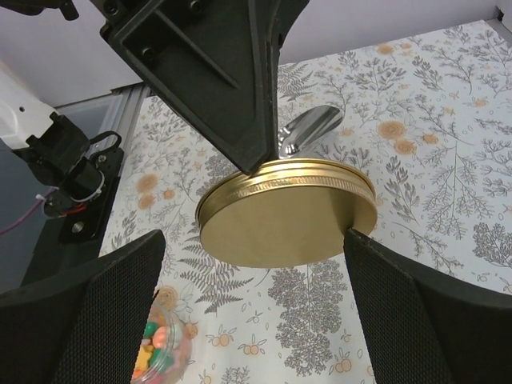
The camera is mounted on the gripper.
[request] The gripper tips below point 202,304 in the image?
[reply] No.
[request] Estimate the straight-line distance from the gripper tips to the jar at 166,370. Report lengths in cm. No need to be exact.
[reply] About 24 centimeters straight-line.
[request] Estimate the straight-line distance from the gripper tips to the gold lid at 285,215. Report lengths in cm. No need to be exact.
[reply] About 3 centimeters straight-line.
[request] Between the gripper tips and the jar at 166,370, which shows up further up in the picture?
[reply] The gripper tips are further up in the picture.
